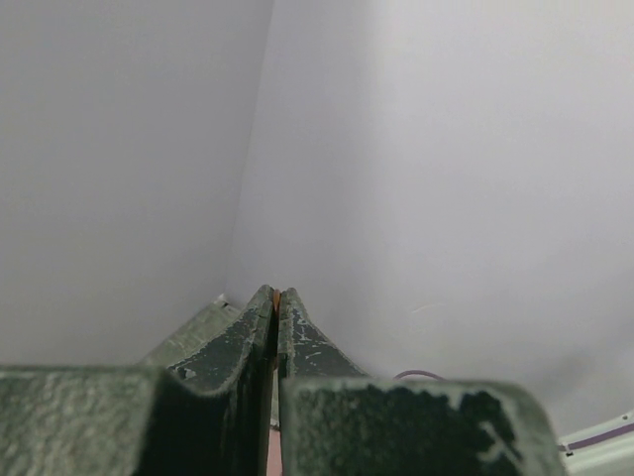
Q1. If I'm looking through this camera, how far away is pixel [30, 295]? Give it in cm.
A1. The z-distance from the camera to pixel [30, 295] is 54 centimetres.

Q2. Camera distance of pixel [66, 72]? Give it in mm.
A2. In camera coordinates, pixel [66, 72] has a depth of 463 millimetres.

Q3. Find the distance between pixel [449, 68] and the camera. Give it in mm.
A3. The z-distance from the camera to pixel [449, 68] is 725 millimetres.

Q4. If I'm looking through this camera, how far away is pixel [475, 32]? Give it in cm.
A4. The z-distance from the camera to pixel [475, 32] is 69 centimetres.

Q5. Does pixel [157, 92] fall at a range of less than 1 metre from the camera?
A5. Yes

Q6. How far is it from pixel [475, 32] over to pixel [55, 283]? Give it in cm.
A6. The Euclidean distance from pixel [475, 32] to pixel [55, 283] measures 74 centimetres.

